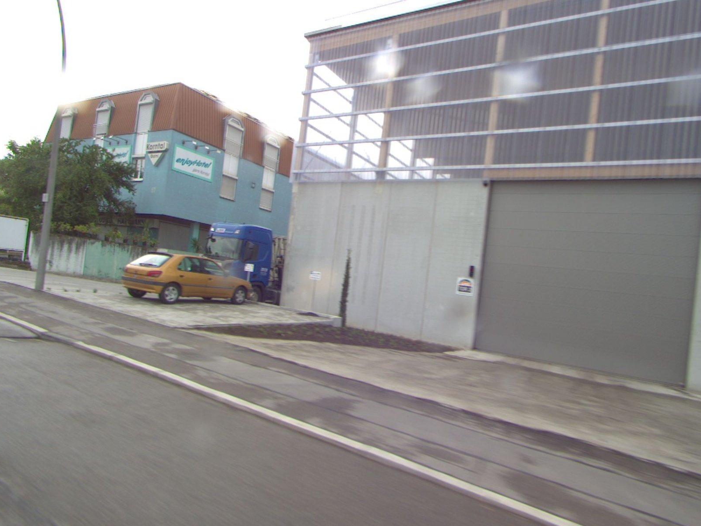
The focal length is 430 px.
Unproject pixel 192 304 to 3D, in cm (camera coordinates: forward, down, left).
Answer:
(1301, 120, 473)

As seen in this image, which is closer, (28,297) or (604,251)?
(28,297)

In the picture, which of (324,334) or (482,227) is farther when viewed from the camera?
(482,227)

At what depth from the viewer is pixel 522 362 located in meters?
14.3

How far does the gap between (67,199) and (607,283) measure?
78.8ft

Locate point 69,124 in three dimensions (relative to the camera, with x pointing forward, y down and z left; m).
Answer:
(32.24, -9.65, 20.40)

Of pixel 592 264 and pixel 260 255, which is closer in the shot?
pixel 592 264

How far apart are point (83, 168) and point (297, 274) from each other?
13050 millimetres

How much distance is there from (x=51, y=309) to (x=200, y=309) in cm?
366

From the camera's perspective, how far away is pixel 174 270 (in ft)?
39.6

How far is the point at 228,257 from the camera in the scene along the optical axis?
1875cm

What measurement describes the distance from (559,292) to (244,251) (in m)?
12.5

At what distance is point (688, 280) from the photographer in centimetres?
1252

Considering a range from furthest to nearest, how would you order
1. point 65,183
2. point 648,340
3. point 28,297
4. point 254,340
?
1. point 65,183
2. point 648,340
3. point 28,297
4. point 254,340

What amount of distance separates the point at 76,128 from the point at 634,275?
35377mm

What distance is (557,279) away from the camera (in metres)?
14.4

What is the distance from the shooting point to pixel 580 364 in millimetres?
13805

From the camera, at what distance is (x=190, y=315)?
1059 centimetres

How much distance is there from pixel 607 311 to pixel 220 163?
2385 centimetres

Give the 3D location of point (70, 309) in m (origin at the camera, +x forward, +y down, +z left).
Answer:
(9.45, 0.96, 6.02)

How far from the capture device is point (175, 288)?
39.6ft

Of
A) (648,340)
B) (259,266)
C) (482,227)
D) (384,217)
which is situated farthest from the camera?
(259,266)

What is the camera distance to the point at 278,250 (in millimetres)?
21872
